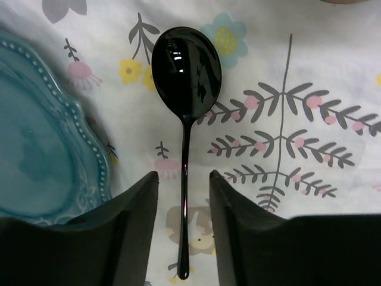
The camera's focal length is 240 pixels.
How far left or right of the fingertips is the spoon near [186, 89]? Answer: 0.002 meters right
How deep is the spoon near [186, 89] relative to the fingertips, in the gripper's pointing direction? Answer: 0.022 meters
